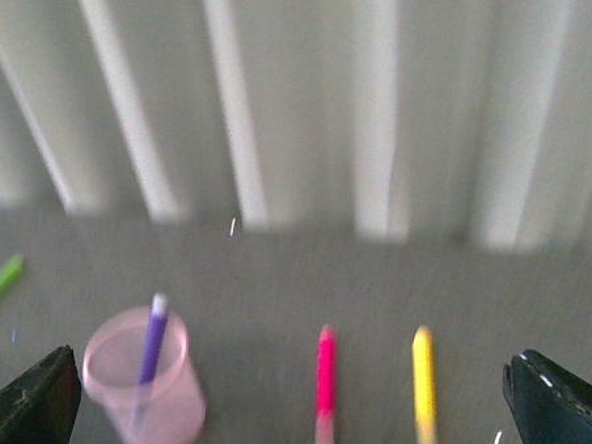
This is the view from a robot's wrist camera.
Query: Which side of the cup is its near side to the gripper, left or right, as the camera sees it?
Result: Right
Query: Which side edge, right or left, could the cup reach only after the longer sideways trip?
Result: Right
